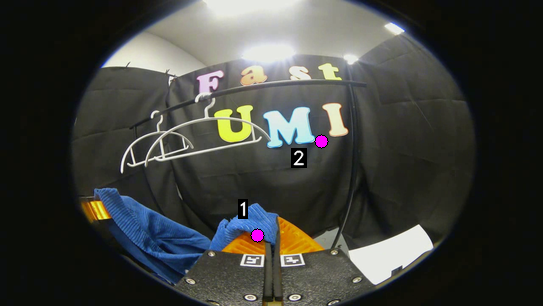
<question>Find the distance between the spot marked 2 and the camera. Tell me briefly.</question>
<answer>Seen from the camera, the spot marked 2 lies at a depth of 0.944 m.</answer>
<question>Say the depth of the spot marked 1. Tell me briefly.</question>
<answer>The spot marked 1 appears at a camera distance of 0.096 m.</answer>
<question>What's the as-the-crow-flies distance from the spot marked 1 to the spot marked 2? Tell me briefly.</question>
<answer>The straight-line distance between the spot marked 1 and the spot marked 2 is 0.944 m.</answer>
